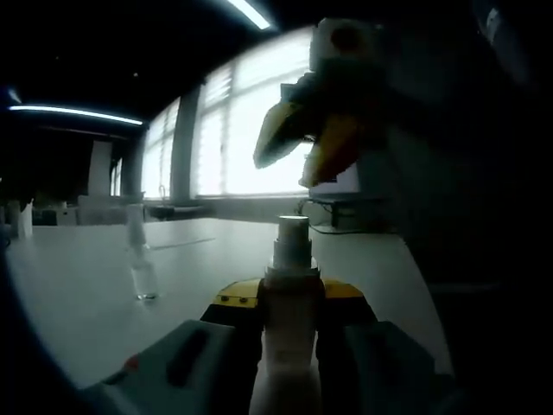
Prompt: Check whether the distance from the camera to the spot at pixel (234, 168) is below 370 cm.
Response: Yes

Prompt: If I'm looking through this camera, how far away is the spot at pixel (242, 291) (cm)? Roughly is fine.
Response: 8

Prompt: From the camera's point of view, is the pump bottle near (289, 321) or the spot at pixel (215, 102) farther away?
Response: spot at pixel (215, 102)

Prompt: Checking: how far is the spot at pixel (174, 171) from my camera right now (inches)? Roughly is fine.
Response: 90

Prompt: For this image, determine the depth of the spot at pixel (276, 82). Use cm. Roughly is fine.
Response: 158

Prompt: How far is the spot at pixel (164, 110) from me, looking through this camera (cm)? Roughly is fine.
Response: 284

